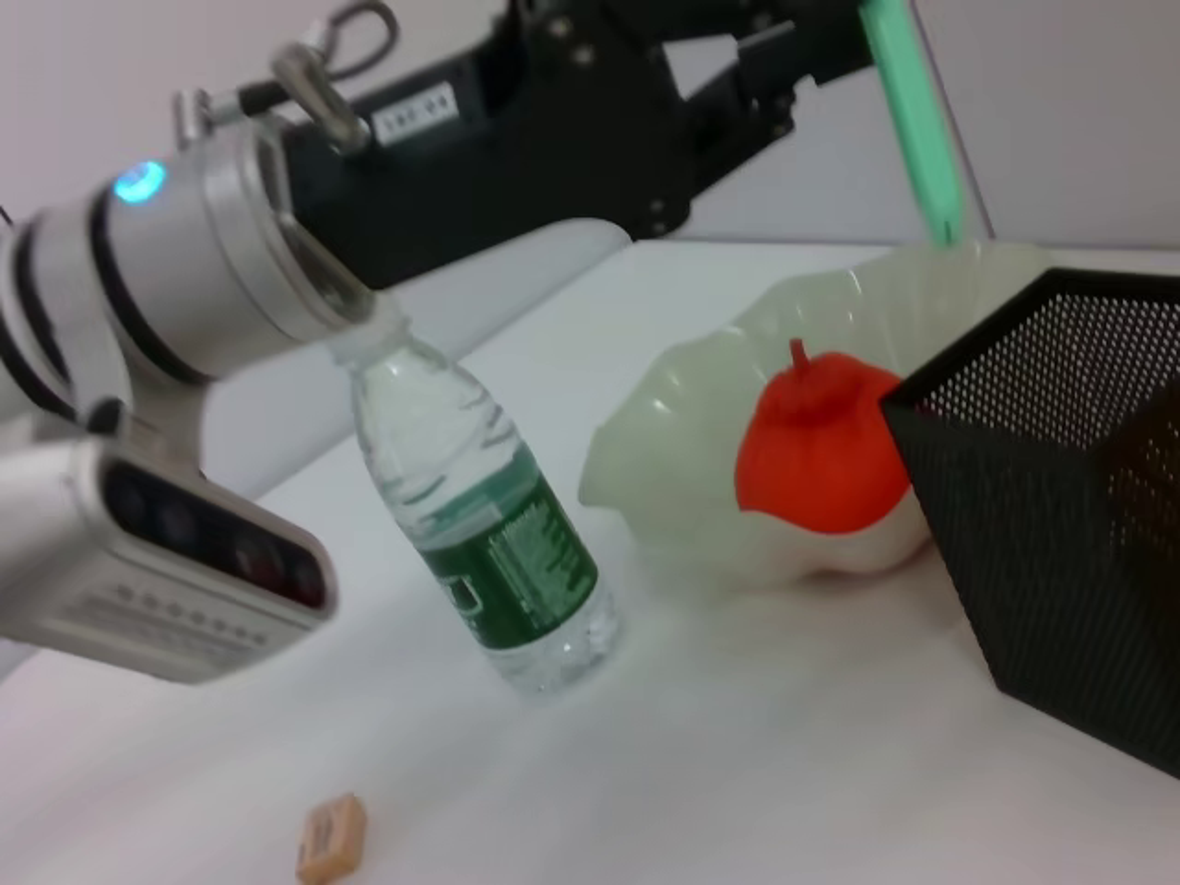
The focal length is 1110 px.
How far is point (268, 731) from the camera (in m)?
0.545
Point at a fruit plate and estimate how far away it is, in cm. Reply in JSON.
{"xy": [660, 456], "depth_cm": 52.1}
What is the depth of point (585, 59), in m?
0.255
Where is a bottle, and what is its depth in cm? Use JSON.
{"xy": [461, 483], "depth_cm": 41.7}
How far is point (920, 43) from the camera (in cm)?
57.0
